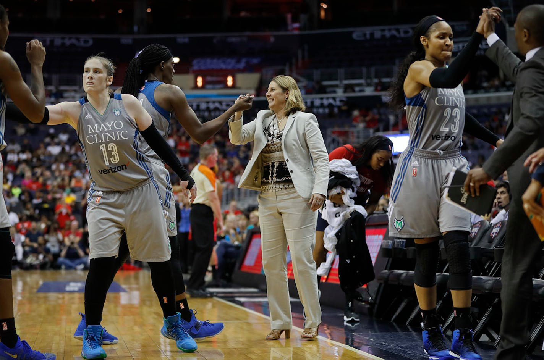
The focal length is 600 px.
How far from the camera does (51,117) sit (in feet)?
12.1

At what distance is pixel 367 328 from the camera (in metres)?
5.30

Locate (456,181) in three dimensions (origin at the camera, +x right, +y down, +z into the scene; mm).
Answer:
(919, 6, 2973)

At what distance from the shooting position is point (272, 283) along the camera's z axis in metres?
4.64

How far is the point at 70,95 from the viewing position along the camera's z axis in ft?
89.1

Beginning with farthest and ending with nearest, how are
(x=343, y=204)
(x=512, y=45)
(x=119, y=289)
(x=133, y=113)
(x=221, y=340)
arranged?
(x=512, y=45), (x=119, y=289), (x=343, y=204), (x=221, y=340), (x=133, y=113)

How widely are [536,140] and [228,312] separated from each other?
14.1ft

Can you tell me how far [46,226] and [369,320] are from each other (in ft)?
41.4

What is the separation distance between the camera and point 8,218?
11.3ft

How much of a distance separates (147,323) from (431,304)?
2.83 meters

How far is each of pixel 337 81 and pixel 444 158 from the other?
941 inches

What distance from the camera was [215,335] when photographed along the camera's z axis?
15.6 feet

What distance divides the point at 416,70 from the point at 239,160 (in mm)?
21423

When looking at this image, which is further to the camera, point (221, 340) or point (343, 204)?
point (343, 204)

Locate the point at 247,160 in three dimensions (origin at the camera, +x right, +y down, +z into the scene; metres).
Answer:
(-1.00, -0.79, 24.23)

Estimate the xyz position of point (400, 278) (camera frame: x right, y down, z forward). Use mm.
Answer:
(1158, 885, 5383)

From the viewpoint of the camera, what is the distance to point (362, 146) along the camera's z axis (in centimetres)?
584

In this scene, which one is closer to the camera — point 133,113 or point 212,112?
point 133,113

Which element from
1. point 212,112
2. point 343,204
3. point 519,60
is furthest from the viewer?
point 212,112

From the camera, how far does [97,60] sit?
3.87m

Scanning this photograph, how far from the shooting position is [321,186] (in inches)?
177

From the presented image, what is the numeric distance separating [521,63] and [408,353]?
2129 millimetres
